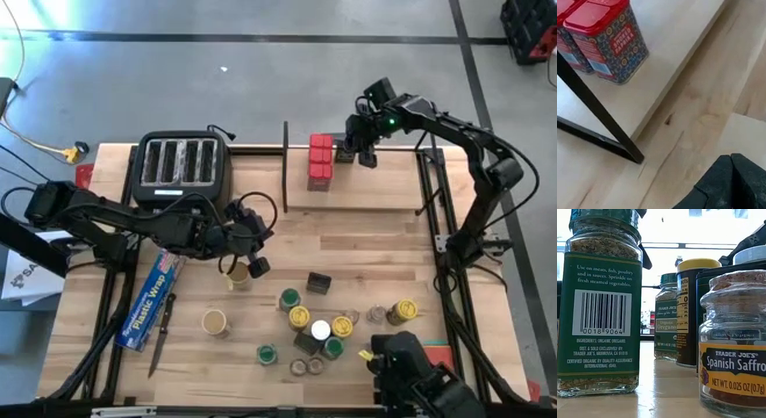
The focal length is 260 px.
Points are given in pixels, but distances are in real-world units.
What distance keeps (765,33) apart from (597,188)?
32.1cm

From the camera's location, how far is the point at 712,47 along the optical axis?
39.7cm

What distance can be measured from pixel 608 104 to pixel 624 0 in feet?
0.380

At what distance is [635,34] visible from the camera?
31.9 centimetres

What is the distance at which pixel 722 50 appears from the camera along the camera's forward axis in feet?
1.271

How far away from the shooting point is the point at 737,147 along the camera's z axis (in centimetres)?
28.8

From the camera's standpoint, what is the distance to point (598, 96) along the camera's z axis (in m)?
0.329

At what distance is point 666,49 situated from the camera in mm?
350

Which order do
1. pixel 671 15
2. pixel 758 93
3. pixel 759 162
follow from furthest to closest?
pixel 671 15 → pixel 758 93 → pixel 759 162

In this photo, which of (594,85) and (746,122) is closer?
(746,122)

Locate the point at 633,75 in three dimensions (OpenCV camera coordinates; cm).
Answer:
(-3.2, -3.5, 33.5)

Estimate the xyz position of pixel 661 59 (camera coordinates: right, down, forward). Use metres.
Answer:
(0.002, -0.058, 0.341)

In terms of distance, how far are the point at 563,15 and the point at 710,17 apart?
0.189 metres

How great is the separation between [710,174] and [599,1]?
0.265m

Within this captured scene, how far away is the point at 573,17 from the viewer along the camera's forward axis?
28.9 cm

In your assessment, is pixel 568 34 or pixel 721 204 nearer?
pixel 721 204

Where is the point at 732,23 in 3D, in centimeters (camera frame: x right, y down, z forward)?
(11.6, -13.1, 41.8)

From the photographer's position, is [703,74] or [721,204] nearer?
[721,204]

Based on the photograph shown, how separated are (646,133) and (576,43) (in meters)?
0.129

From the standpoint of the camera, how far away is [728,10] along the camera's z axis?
1.446ft

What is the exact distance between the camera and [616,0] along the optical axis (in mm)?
291

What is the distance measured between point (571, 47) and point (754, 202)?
301mm

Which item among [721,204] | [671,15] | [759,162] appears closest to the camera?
[721,204]
